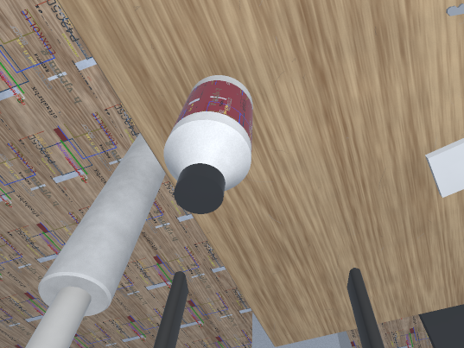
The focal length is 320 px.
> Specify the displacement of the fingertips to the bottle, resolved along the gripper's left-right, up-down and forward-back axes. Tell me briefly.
To get to the bottle: 36 mm left, 13 mm up and 95 mm forward.
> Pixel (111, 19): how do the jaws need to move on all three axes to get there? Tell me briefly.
To get to pixel (111, 19): 129 mm left, 74 mm up and 202 mm forward.
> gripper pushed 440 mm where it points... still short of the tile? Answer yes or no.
No
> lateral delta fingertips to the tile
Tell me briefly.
Something like 213 mm right.
